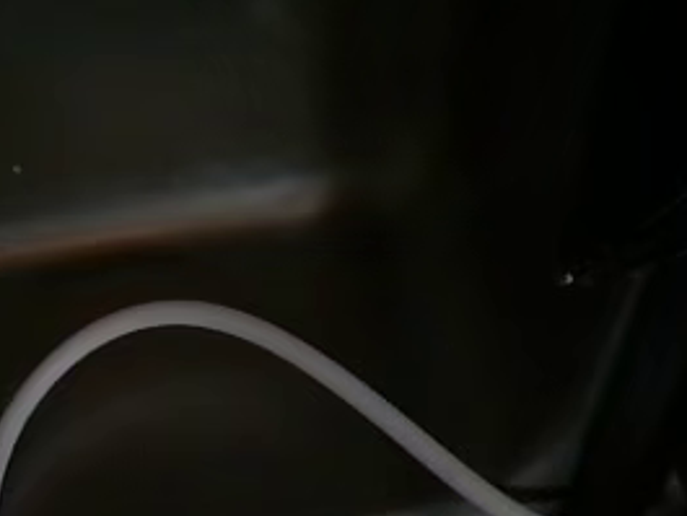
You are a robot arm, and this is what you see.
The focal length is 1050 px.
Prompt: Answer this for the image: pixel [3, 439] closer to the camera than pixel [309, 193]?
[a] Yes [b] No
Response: a

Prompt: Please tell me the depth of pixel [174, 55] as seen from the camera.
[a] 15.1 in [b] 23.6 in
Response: a

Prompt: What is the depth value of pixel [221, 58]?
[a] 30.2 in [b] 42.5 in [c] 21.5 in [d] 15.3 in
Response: d

